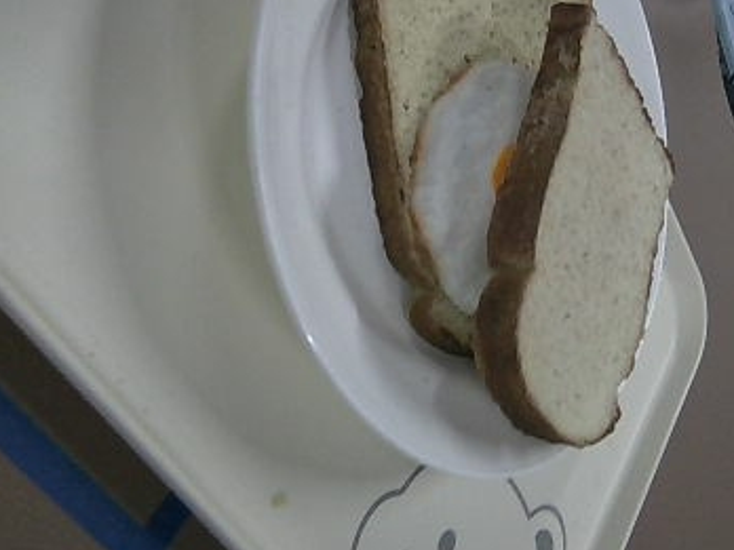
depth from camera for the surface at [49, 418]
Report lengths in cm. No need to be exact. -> 23 centimetres.
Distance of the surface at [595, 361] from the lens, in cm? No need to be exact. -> 28 centimetres.
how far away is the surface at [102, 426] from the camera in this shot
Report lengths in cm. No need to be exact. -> 23 centimetres.
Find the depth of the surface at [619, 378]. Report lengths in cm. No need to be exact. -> 29 centimetres.
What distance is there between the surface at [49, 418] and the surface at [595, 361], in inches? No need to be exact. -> 6 inches.
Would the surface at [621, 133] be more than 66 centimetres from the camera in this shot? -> No.
